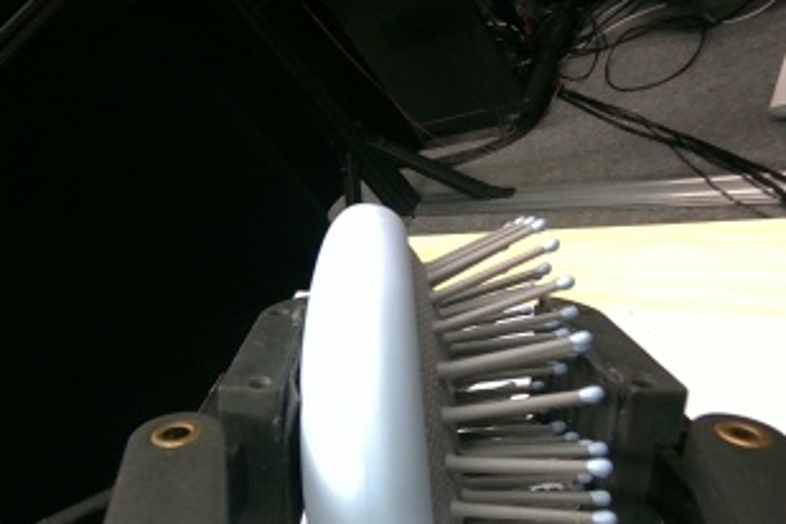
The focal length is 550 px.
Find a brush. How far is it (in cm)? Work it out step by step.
Pixel: (461, 517)
Endpoints: (303, 408), (600, 403)
Size in the image = sqrt((600 - 303)**2 + (408 - 403)**2) = 297 px
Physical size ~ 4.2 cm
Distance = focal length * physical size / size in the image = 550 * 4.2 / 297 = 7.8 cm
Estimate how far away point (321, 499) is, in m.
0.07
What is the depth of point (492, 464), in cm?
8.0
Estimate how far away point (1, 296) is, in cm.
102.9
